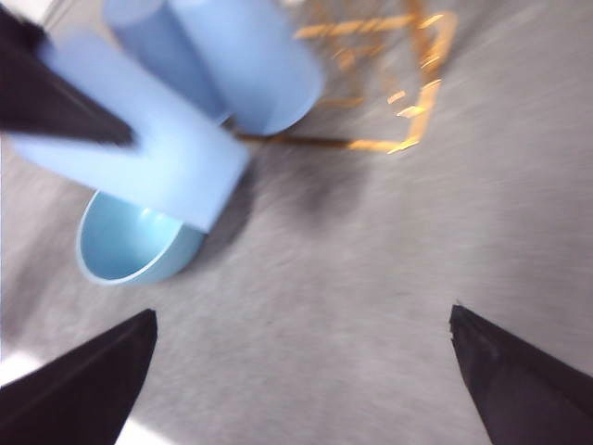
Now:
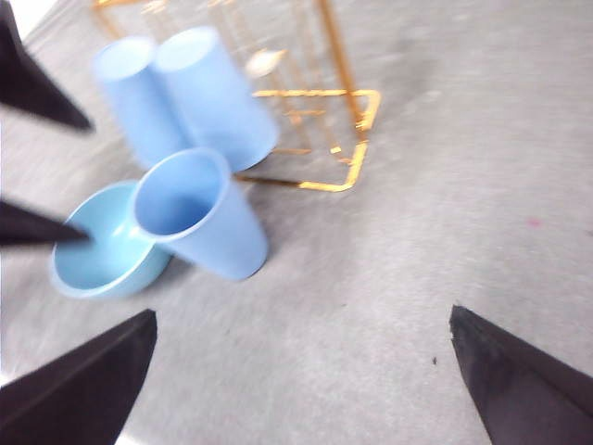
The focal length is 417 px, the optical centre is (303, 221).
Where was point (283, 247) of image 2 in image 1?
[330, 222]
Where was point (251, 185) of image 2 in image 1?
[292, 148]
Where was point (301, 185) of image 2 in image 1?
[352, 145]
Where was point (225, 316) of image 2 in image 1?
[268, 303]
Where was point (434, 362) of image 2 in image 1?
hidden
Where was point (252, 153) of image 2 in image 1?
[289, 112]
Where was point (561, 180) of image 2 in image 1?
out of view
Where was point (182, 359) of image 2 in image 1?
[222, 351]
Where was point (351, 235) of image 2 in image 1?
[414, 205]
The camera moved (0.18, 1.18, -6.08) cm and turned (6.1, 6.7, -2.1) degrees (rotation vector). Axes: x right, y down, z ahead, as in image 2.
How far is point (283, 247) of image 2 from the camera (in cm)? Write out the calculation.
Same point in image 1: (330, 222)
Lens distortion: small
With the camera's turn undone = (330, 222) rotated by (-6.1, -6.7, 2.1) degrees = (280, 267)
Shift in y = 267 − 247 = 20 px
Pixels from centre = 267 − 221 = 46 px
Depth = (focal length × move down − pixels from centre × move ahead) / shift = (417 × 1.18 − 46 × (-6.08)) / 20 = (492.06 − (-279.68)) / 20 = 771.74 / 20 = 38.6 cm
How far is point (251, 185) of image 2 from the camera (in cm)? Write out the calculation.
Same point in image 1: (292, 148)
Lens distortion: small
With the camera's turn undone = (292, 148) rotated by (-6.1, -6.7, 2.1) degrees = (245, 191)
Shift in x = 245 − 251 = -6 px, too small to triangulate
Depth by eye ≈ 44.1 cm
